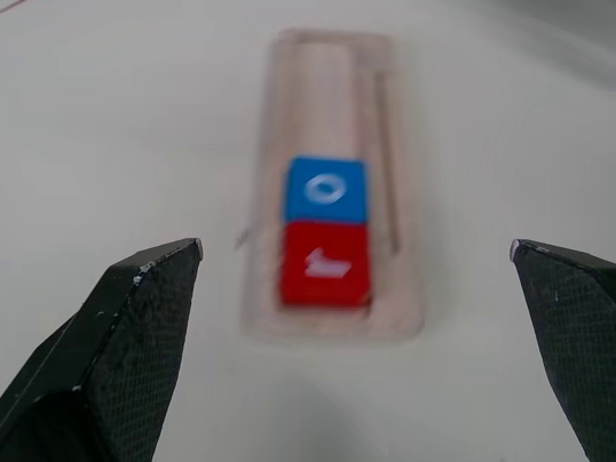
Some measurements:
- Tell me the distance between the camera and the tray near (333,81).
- 20.2 cm.
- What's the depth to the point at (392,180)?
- 17.9 cm.
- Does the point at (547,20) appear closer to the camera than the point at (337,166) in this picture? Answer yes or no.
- No.
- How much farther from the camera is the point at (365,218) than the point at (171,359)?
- 8.1 cm.
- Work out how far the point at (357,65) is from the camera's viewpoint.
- 20.9 cm.
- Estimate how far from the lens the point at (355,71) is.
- 20.7 cm.
